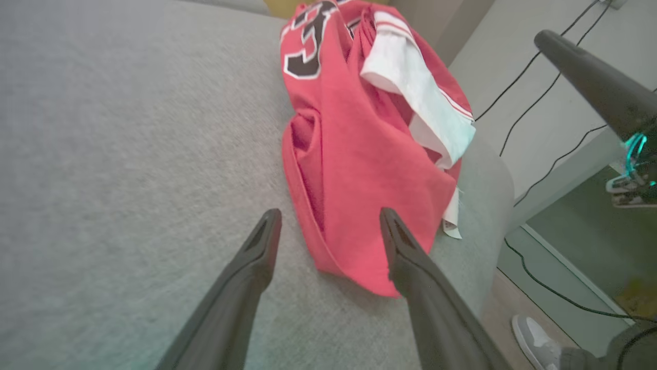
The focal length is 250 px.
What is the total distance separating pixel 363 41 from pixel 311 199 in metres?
0.13

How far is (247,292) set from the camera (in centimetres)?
7.1

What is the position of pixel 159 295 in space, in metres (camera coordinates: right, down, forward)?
(-0.062, 0.036, 0.090)

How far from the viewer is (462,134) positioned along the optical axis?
0.689 ft

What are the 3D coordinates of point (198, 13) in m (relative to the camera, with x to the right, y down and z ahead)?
(-0.132, -0.186, 0.246)

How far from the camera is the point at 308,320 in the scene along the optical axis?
113 mm

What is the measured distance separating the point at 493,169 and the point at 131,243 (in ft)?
1.31

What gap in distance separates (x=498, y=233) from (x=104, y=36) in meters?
0.37

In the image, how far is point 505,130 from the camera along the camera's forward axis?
837mm

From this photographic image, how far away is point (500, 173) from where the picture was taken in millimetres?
351

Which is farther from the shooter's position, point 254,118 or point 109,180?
point 254,118

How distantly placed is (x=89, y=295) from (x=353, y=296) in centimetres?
10.8

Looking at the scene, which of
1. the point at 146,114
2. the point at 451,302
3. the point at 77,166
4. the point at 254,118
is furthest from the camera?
the point at 254,118

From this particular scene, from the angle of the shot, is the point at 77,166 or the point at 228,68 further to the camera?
the point at 228,68

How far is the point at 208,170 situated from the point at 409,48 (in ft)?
0.57

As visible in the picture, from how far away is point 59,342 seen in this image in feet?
0.23

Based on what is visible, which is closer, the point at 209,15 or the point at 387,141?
the point at 387,141

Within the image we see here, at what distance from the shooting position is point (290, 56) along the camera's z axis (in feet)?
0.55

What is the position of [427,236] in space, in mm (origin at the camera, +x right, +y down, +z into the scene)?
(59, 24, 151)

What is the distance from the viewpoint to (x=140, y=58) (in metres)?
0.16

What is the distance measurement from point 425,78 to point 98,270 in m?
0.23

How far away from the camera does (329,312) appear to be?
0.12 metres

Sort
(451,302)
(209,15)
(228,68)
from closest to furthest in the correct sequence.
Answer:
(451,302) → (228,68) → (209,15)
